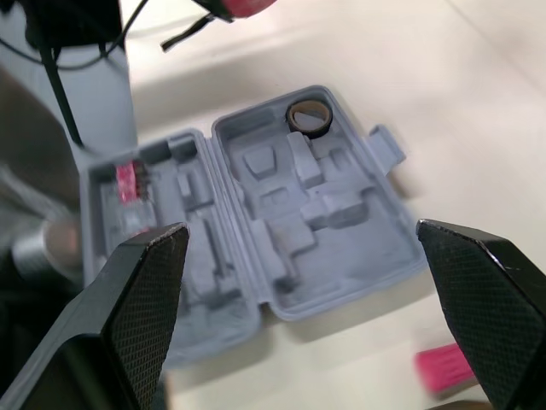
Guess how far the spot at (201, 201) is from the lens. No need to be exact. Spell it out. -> twenty-nine centimetres
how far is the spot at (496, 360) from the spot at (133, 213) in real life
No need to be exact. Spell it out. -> twenty-seven centimetres
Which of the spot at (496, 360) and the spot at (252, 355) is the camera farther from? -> the spot at (252, 355)
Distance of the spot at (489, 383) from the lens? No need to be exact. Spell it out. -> seven centimetres
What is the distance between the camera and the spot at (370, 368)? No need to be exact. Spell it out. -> twenty-two centimetres
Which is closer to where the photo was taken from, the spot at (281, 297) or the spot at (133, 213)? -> the spot at (281, 297)
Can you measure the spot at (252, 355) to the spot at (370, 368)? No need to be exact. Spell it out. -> eight centimetres
